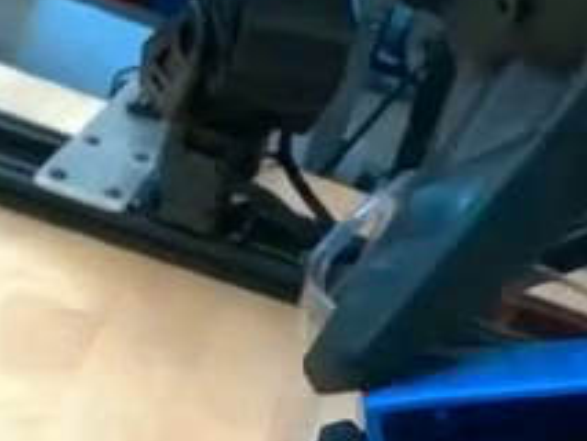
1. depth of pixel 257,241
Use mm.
519 millimetres
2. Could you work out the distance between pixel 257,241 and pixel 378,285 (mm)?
414 millimetres
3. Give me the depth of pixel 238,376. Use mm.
437 millimetres
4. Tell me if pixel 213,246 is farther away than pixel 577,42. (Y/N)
Y
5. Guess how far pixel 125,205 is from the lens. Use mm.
504 millimetres
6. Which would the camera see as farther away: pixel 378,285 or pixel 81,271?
pixel 81,271
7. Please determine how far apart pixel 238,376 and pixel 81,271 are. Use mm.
104 millimetres
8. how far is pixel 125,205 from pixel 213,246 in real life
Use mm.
53 millimetres
